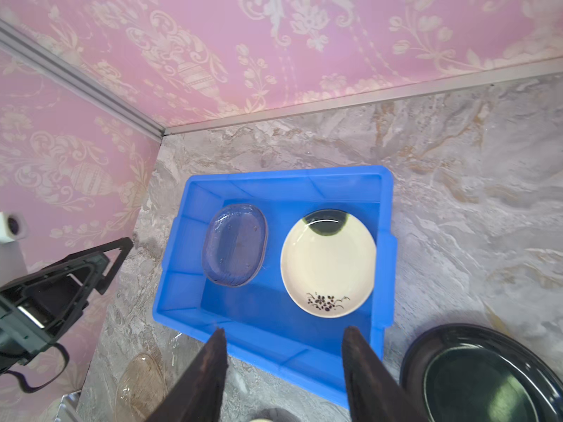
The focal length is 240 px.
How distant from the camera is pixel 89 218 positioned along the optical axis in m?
0.647

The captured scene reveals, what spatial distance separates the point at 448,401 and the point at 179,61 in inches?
26.06

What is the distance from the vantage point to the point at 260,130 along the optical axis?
0.537 metres

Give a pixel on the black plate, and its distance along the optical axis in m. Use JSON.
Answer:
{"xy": [485, 376], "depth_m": 0.261}

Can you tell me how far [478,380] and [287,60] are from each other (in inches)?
19.58

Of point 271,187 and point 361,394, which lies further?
point 271,187

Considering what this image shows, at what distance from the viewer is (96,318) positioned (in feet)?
2.218

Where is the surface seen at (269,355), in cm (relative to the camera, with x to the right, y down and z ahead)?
(-1.6, 17.0, 30.1)

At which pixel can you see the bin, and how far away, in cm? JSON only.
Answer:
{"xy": [387, 204], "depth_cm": 26.7}

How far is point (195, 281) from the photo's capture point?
1.536 feet

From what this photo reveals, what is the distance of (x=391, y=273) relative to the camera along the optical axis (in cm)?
25.0

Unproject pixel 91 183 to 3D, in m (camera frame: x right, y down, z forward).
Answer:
(-0.519, -0.071, 0.643)

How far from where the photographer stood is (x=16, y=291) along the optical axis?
21.8cm

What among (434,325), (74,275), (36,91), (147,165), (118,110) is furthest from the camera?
(147,165)

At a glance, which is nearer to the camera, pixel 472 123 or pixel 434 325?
pixel 434 325

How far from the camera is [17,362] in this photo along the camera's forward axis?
25.8 centimetres

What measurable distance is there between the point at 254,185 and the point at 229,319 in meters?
0.233

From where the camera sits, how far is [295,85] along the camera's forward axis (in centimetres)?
47.0

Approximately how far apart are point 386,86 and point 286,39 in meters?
0.189
